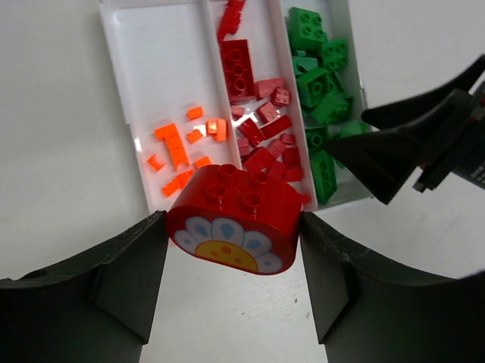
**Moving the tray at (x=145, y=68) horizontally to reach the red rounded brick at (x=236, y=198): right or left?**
Right

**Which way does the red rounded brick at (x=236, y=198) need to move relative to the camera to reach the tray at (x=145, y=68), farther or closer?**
Farther

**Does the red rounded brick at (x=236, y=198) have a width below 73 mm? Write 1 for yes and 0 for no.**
1

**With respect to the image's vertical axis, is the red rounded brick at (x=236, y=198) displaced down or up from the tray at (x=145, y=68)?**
Down

